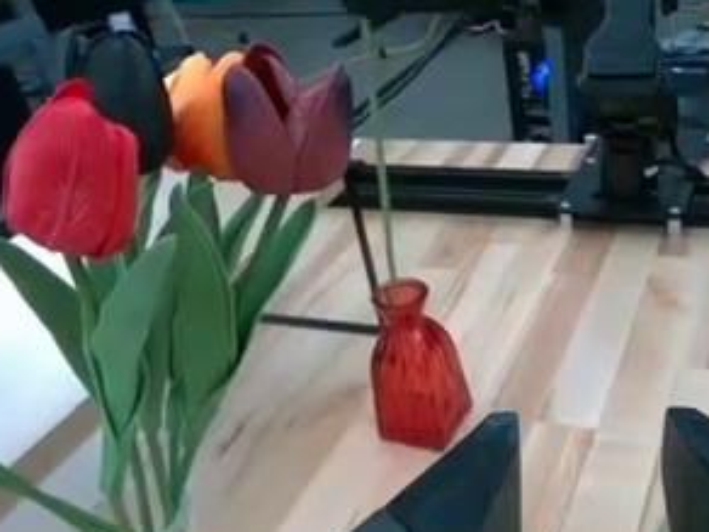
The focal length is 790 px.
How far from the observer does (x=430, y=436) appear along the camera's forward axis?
532 millimetres

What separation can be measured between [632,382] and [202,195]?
387 millimetres

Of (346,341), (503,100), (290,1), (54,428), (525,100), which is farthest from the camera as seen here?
(290,1)

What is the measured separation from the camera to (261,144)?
10.03 inches

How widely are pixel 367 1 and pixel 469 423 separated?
0.945ft

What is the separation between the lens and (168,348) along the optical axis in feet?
0.923

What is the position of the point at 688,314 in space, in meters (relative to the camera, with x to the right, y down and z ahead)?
(0.268, 0.039, 0.597)

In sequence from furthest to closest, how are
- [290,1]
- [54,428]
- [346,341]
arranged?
[290,1] → [346,341] → [54,428]

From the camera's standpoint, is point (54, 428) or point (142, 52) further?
point (54, 428)

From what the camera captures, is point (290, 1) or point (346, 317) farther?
point (290, 1)

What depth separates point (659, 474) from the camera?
0.463 metres

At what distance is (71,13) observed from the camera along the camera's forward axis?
418.5 cm

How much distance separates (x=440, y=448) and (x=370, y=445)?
0.051 m

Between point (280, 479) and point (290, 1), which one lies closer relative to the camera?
point (280, 479)

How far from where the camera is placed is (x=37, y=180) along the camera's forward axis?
23.0cm

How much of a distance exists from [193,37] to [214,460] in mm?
4555

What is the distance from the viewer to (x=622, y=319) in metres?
0.614

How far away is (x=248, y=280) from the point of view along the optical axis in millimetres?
286

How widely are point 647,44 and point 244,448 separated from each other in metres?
0.467

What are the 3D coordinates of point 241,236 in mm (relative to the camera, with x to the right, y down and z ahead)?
(-37, -9, 283)

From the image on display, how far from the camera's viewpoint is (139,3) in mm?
4608

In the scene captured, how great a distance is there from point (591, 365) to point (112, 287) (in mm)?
399

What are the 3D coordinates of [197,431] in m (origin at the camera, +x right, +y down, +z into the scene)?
(-0.057, 0.063, 0.314)
